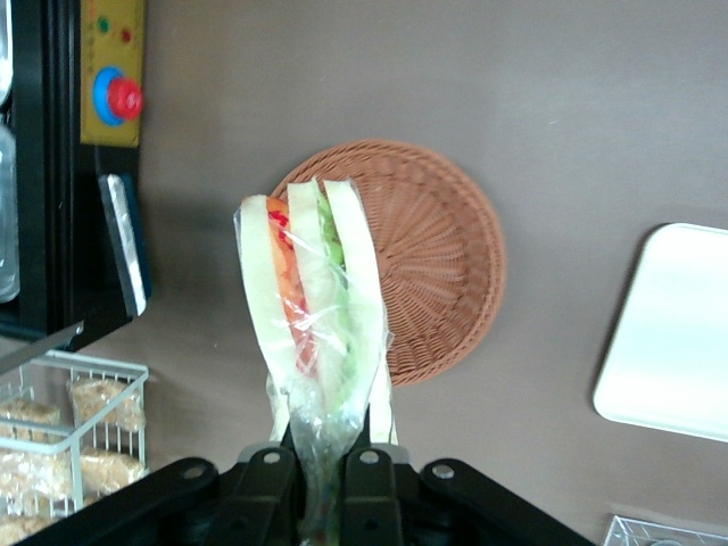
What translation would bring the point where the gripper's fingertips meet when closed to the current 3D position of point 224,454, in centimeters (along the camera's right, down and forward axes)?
(-20.6, 21.6, 51.0)

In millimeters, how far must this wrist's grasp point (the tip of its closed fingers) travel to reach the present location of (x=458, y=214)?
386

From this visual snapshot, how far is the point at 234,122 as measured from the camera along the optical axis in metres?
0.533

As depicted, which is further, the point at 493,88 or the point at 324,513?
the point at 493,88

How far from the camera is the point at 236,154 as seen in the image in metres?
0.543

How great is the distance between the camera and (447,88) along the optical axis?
0.497 metres

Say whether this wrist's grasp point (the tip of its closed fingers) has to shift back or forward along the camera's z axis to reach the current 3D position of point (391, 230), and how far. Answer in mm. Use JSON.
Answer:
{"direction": "forward", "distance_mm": 369}

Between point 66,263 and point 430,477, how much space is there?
483 mm

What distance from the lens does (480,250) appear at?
50.2 centimetres

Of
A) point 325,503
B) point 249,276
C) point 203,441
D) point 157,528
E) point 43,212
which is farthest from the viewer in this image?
point 203,441

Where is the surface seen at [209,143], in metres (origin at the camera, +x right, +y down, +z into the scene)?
(-0.194, -0.167, 0.543)

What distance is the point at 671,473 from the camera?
0.602 meters

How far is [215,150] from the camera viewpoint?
0.545m

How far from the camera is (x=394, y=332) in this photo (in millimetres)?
569

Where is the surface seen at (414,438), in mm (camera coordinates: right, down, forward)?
(68, 228, 630)

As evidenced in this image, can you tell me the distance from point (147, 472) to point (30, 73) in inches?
22.37

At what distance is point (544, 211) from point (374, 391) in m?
0.450

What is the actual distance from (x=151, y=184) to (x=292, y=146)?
0.194 meters

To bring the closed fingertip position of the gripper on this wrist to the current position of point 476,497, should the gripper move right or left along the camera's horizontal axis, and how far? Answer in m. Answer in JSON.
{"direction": "right", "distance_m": 0.037}

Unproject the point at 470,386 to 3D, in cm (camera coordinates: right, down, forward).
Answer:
(14.0, 14.5, 59.8)

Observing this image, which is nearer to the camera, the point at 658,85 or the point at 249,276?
the point at 249,276

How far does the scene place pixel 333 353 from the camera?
0.140 metres

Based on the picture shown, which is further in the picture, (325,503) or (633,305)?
(633,305)

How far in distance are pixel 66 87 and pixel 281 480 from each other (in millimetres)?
459

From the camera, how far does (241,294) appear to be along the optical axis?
23.46 inches

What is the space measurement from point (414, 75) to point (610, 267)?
326 millimetres

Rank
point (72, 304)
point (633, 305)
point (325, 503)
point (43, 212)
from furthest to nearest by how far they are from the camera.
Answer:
point (633, 305)
point (72, 304)
point (43, 212)
point (325, 503)
